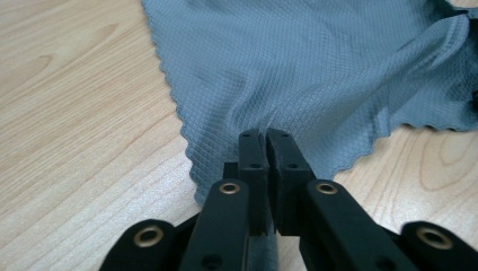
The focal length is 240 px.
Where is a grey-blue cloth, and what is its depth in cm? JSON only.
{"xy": [329, 70], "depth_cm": 16.1}
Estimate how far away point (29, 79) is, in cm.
15.7
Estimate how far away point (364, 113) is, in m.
0.135
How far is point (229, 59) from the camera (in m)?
0.164
